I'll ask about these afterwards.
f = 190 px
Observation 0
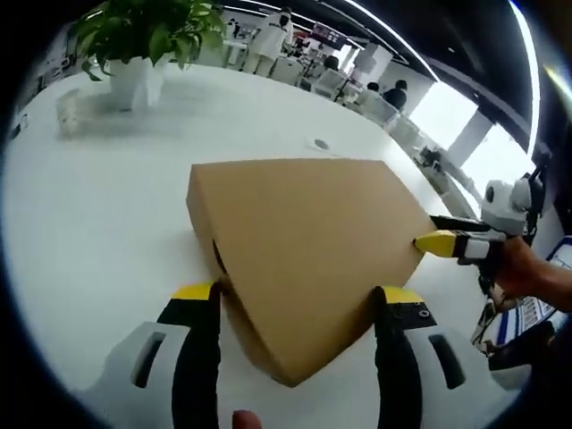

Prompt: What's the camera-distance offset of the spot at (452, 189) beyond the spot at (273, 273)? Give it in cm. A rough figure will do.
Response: 157 centimeters.

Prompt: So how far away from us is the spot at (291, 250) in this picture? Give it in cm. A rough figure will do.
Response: 11 centimeters.

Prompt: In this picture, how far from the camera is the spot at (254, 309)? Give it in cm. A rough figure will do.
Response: 8 centimeters.

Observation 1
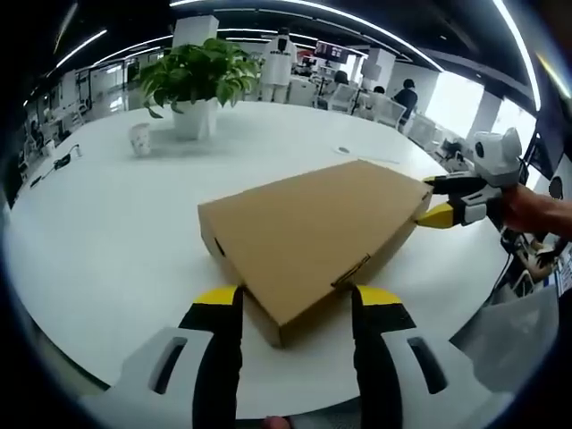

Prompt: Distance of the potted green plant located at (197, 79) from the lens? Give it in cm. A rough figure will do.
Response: 35 centimeters.

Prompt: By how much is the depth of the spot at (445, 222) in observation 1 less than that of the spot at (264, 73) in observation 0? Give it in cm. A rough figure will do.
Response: 205 centimeters.

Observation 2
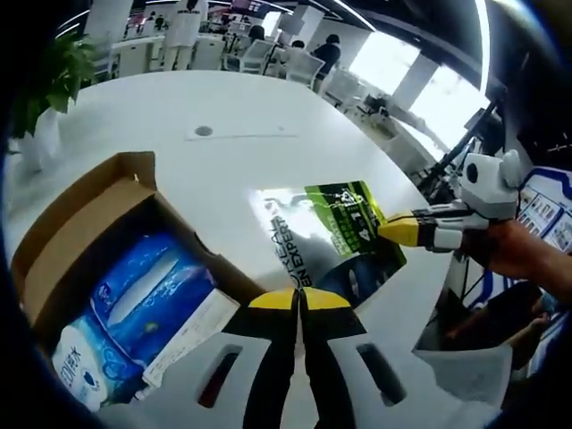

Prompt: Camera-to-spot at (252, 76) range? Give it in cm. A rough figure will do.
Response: 77 centimeters.

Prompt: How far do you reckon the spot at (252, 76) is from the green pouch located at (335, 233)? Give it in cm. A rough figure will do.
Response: 94 centimeters.

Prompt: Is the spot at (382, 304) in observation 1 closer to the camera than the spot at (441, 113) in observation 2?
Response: Yes.

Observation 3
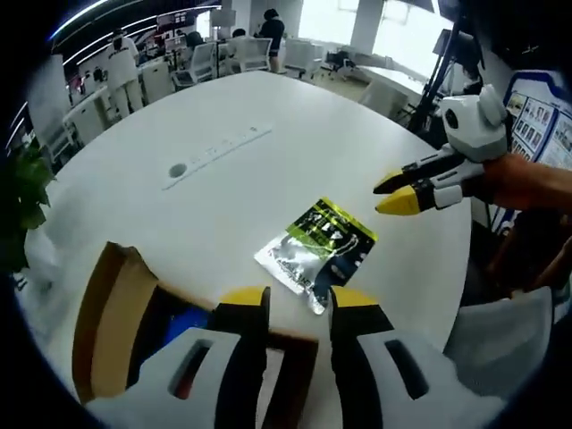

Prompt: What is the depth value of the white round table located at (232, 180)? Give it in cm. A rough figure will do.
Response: 33 centimeters.

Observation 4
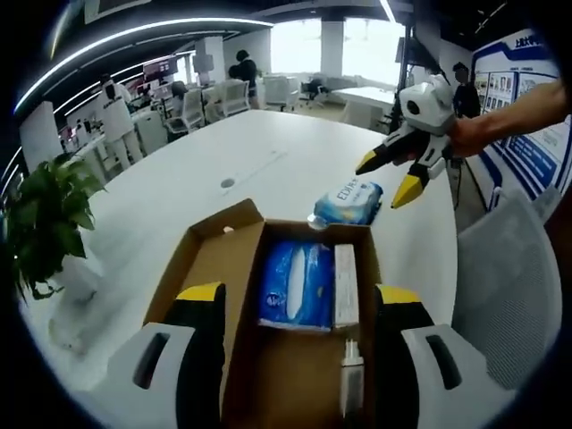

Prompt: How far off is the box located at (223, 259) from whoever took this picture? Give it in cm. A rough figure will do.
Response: 25 centimeters.

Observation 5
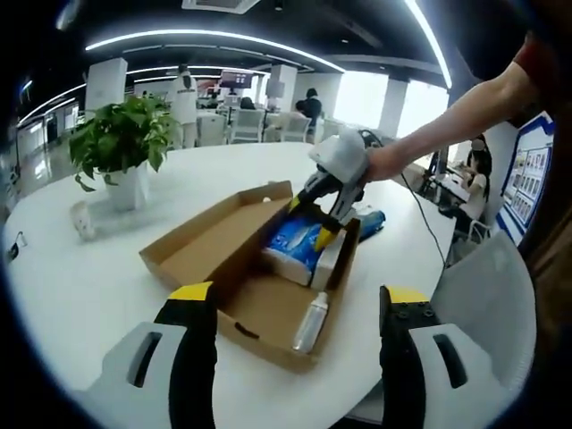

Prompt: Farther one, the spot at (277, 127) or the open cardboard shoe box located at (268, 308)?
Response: The spot at (277, 127).

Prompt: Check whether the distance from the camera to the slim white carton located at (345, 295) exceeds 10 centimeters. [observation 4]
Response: Yes.

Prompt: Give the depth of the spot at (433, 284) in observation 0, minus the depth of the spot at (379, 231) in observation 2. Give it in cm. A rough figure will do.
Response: 10 centimeters.

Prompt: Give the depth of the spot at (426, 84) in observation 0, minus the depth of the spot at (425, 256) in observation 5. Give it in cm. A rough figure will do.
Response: 336 centimeters.

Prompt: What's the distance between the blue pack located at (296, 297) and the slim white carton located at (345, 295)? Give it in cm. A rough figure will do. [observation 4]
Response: 6 centimeters.

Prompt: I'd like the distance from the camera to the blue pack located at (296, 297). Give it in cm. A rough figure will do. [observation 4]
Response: 21 centimeters.

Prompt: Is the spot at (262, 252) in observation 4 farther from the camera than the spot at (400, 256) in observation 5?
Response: No.

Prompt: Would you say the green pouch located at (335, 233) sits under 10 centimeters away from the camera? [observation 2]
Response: No.

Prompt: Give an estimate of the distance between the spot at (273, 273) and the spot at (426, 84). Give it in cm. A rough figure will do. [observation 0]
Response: 665 centimeters.

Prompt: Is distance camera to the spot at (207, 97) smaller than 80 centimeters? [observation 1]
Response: Yes.

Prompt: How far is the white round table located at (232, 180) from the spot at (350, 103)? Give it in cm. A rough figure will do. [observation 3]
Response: 59 centimeters.

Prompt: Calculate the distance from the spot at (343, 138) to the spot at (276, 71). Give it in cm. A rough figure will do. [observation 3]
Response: 321 centimeters.

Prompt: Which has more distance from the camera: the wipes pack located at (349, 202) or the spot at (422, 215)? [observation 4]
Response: The spot at (422, 215).

